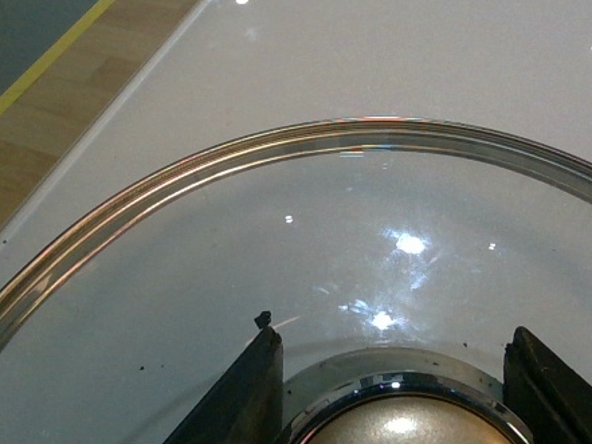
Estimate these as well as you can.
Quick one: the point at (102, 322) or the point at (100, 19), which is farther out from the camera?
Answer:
The point at (100, 19).
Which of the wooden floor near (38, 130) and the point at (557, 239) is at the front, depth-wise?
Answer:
The point at (557, 239).
